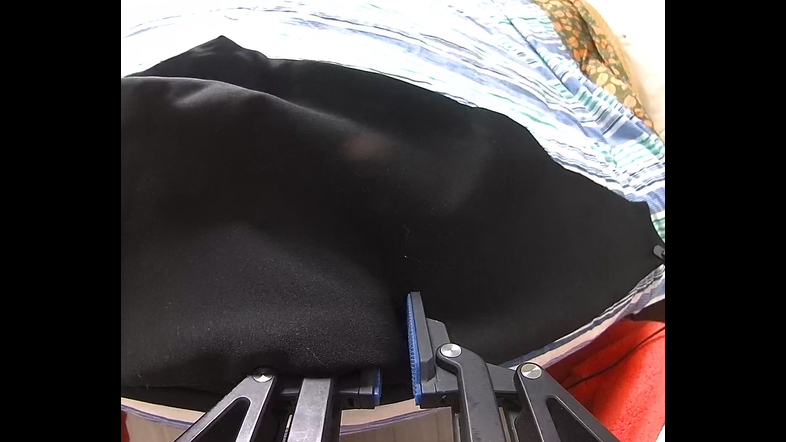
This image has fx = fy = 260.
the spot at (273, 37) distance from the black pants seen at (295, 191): 217 mm
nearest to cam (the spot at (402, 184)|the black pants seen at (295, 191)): The black pants seen at (295, 191)
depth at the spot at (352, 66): 219 mm
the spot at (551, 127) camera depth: 345 mm
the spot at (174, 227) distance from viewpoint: 99 mm
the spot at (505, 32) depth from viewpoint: 617 mm
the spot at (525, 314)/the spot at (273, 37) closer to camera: The spot at (525, 314)
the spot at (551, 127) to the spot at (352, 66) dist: 320 mm
